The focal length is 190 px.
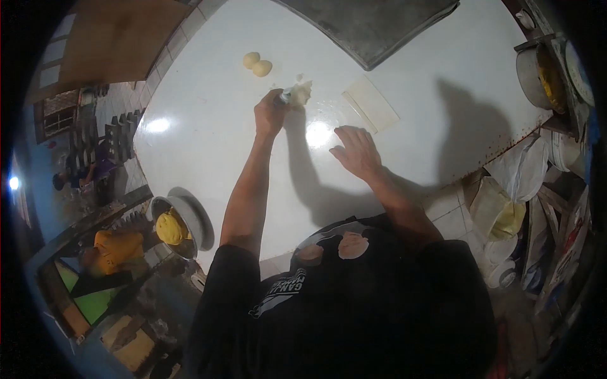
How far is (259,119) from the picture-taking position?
435 millimetres

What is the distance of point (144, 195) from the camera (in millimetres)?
2053

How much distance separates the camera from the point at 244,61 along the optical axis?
19.52 inches

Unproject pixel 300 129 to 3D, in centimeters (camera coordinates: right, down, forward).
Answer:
(-2.7, -17.0, 55.6)

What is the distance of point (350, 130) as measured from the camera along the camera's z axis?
1.595 feet

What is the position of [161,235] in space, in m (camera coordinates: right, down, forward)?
(-0.677, 0.225, 0.673)

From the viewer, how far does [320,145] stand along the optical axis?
0.563m

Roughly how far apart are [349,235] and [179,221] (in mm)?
740

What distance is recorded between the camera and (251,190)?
382 mm

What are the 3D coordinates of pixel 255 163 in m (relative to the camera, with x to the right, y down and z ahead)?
(-0.116, -0.049, 0.402)

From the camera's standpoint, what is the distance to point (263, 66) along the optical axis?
0.499 metres

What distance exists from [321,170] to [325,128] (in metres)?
0.127

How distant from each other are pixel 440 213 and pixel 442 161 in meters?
1.006

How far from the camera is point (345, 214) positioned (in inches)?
24.43

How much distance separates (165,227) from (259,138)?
2.131 feet

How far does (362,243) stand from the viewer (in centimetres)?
33.0

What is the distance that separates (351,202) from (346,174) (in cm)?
9.1

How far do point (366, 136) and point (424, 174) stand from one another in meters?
0.203
